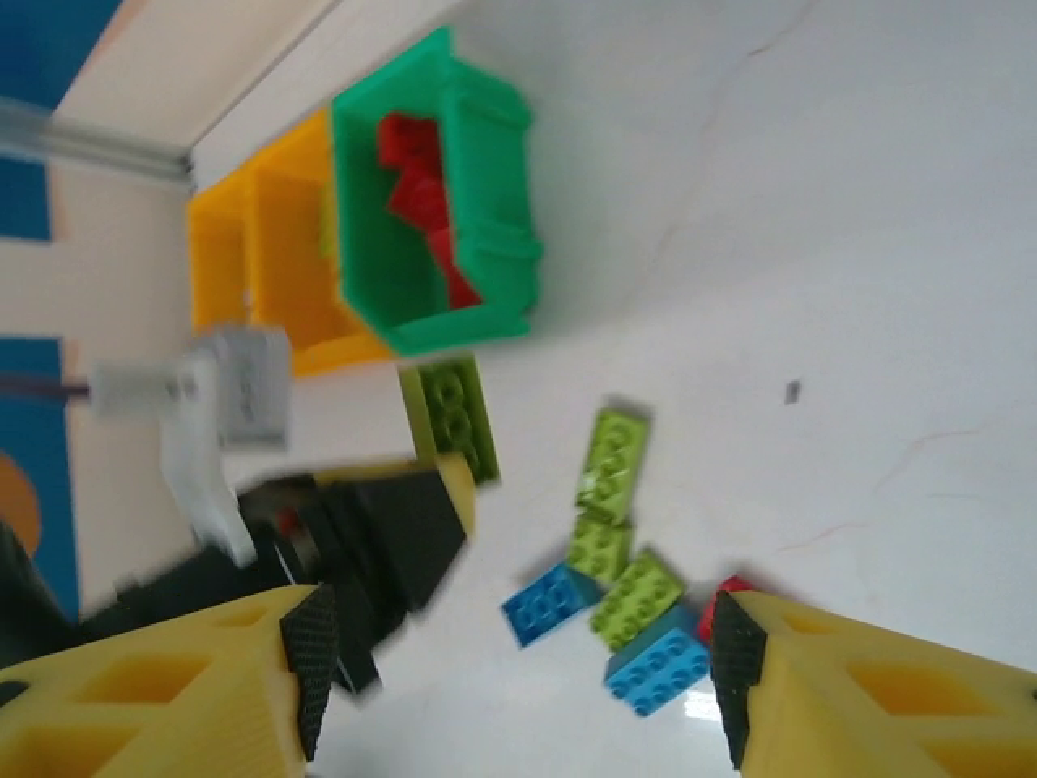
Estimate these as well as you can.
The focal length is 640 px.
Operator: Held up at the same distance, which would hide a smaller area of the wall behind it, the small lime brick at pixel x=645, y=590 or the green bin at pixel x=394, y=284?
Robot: The small lime brick
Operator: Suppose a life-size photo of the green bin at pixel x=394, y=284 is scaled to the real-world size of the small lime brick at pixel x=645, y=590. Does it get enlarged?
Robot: No
